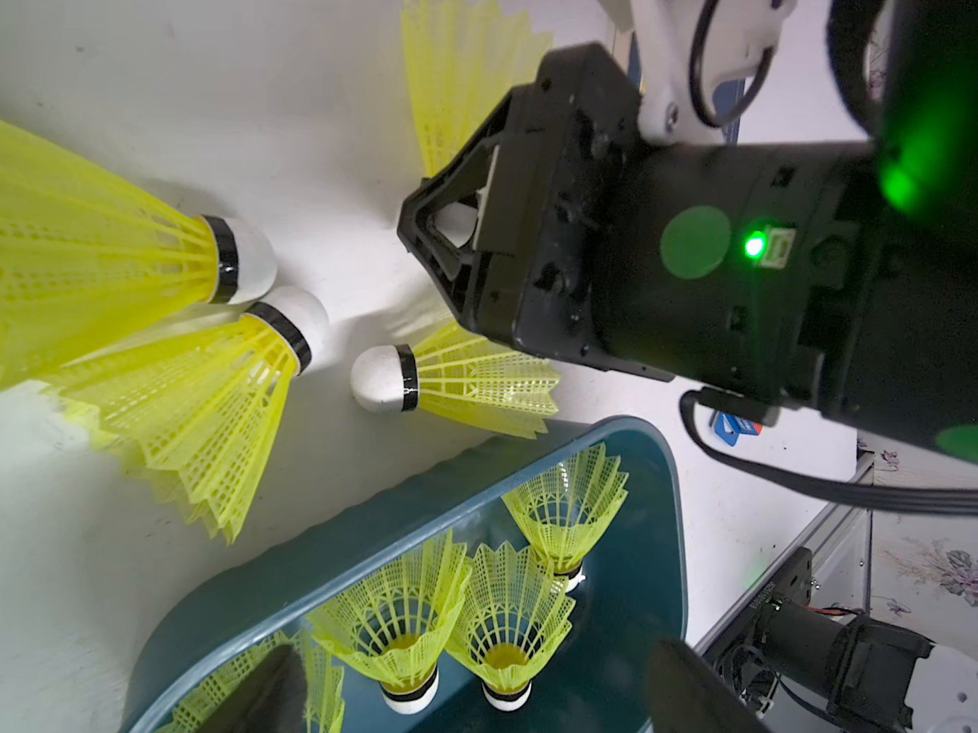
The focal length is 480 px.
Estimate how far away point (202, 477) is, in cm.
12.3
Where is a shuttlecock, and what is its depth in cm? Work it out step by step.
Location: (456, 376)
Edge pixels: (358, 357), (550, 390)
Apparent size = sqrt((550 - 358)^2 + (390 - 357)^2) = 195 px
Physical size: about 7.8 cm
Depth = focal length * physical size / apparent size = 480 * 7.8 / 195 = 19.2 cm
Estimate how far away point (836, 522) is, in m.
0.573
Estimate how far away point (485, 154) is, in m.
0.139
